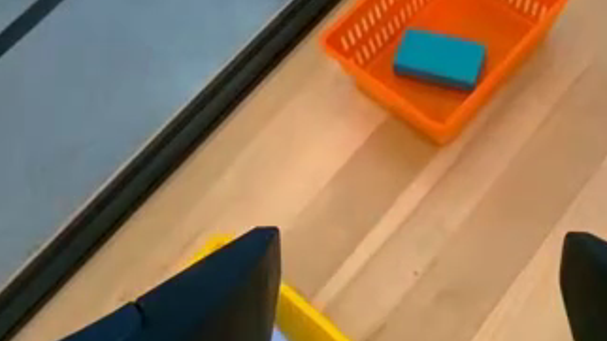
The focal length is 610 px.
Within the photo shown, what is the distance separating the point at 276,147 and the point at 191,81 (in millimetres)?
1172

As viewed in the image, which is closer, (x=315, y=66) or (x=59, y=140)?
(x=315, y=66)

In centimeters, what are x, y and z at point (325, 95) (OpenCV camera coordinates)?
(1.7, -5.7, 46.4)

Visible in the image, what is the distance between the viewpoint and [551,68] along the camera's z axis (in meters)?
0.432

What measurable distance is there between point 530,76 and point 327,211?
17.9 cm

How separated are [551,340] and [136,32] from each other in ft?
5.044

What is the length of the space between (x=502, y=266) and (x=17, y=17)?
5.839ft

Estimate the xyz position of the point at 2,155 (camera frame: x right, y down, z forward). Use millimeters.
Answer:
(-752, -39, 1610)

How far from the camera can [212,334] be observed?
76 millimetres

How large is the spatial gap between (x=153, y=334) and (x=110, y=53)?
1.716 metres

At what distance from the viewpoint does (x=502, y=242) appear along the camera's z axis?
0.389m

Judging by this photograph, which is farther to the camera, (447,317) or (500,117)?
(500,117)

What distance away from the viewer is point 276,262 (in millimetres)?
106

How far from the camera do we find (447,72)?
16.69 inches

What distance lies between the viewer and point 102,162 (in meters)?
1.531

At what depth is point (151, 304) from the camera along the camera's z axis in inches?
3.05

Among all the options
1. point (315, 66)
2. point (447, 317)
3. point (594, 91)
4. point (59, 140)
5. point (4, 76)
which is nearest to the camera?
point (447, 317)

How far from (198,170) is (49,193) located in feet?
3.906

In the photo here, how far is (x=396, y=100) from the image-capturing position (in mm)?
405

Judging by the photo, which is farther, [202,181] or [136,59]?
[136,59]

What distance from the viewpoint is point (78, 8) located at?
5.827 ft

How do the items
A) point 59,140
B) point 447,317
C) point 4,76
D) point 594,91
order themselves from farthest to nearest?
point 4,76
point 59,140
point 594,91
point 447,317

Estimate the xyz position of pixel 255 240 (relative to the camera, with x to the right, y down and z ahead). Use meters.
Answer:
(-0.008, 0.011, 0.101)
